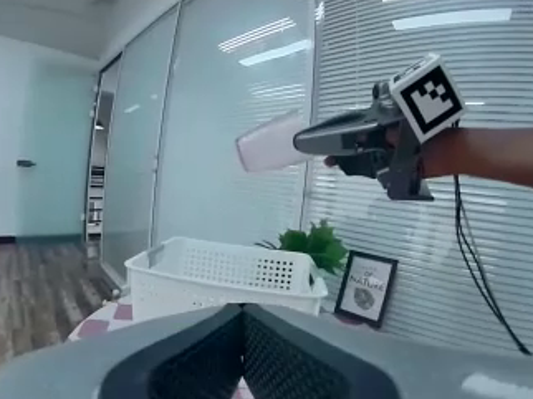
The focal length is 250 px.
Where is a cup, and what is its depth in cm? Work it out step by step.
Location: (267, 149)
Endpoints: (266, 122), (281, 168)
Size in the image = sqrt((281 - 266)^2 + (168 - 122)^2) = 48 px
True size: about 6.6 cm
Depth = focal length * true size / size in the image = 250 * 6.6 / 48 = 34.4 cm
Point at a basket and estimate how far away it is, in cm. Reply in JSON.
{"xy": [219, 275], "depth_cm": 62.1}
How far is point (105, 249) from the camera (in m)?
2.372
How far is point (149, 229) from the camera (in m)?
1.688
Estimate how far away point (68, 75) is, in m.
2.717
